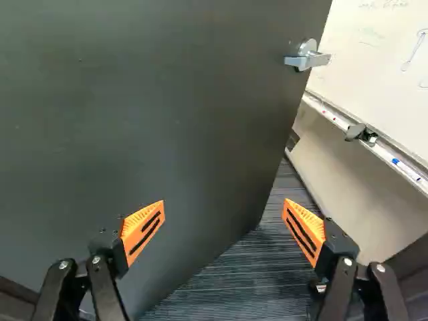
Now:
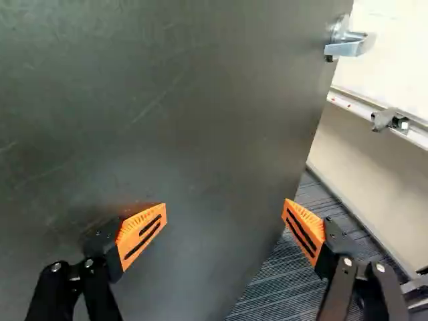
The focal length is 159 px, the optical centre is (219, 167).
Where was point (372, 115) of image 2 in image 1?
[348, 127]
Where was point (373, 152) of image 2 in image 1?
[351, 163]
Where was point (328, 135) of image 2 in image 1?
[319, 145]
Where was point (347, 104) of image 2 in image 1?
[333, 117]
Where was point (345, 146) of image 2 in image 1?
[331, 156]
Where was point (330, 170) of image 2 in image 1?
[315, 177]
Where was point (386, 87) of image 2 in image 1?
[363, 105]
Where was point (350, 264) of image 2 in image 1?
on the gripper
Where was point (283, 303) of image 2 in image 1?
[245, 276]
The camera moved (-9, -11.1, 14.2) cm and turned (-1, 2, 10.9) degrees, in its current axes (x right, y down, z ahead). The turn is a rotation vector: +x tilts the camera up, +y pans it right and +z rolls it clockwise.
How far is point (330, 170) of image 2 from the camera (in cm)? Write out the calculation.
Same point in image 1: (315, 177)
Lens distortion: small
With the camera's turn undone = (315, 177) rotated by (1, -2, -10.9) degrees = (308, 157)
Disparity in x = 308 - 330 = -22 px
Pixels from centre = 308 - 219 = 89 px
Depth = (focal length · move right - pixels from centre · move ahead) / disparity = (159 · (-9) - 89 · 14.2) / (-22) = (-1431 - 1263.8) / (-22) = -2694.8 / (-22) = 122.5 cm
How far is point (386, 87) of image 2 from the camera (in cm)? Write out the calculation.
Same point in image 1: (363, 105)
Lens distortion: too large to triangulate
Depth by eye ≈ 64.8 cm
